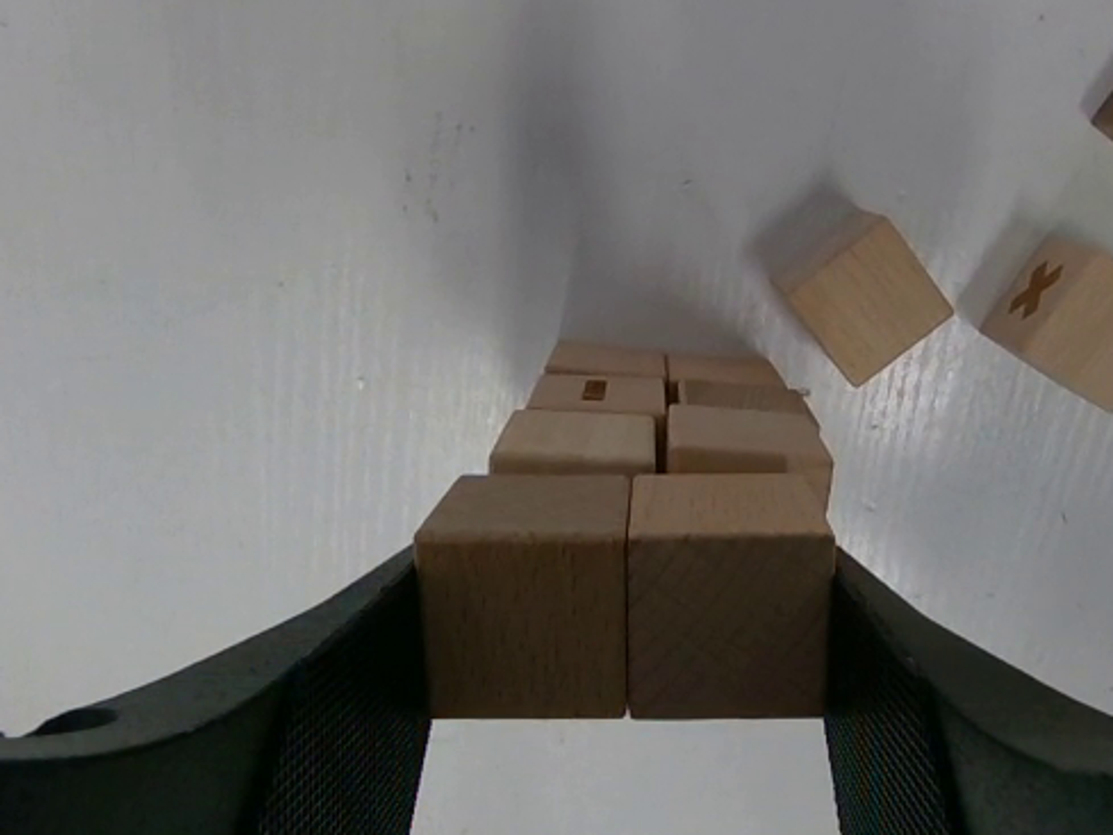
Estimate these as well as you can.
Along the image's vertical axis, the marked cube at [1082, 319] is displaced from the plain cube at [731, 554] in this direction: up.
Moving the marked cube at [1082, 319] over to the plain cube at [731, 554] requires a horizontal shift in the frame to the left.
Pushing the plain cube at [731, 554] to the marked cube at [1082, 319] moves it, in depth from the camera, farther
